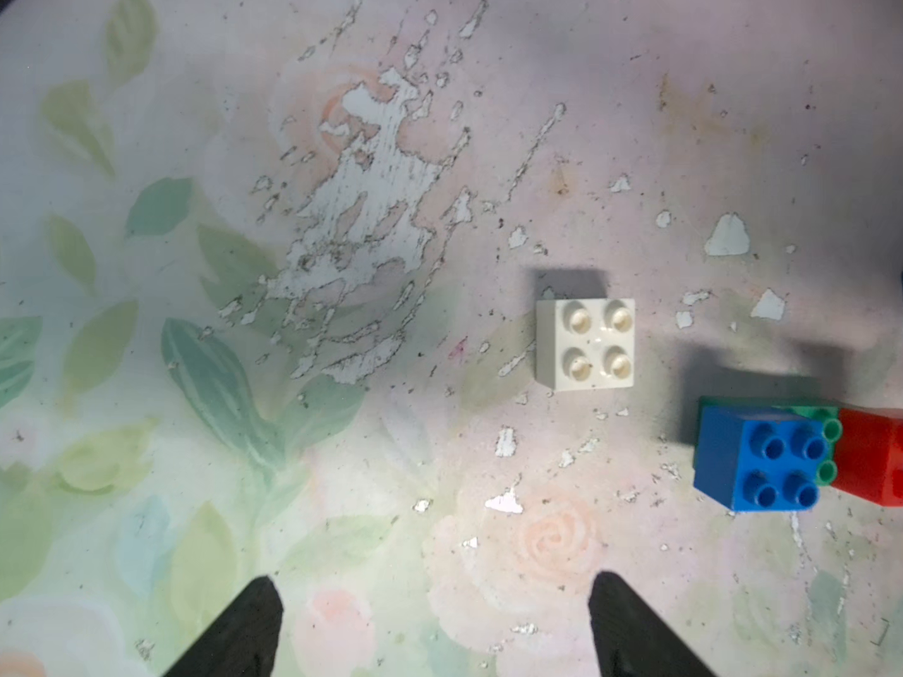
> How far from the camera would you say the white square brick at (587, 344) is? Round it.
6 inches from the camera.
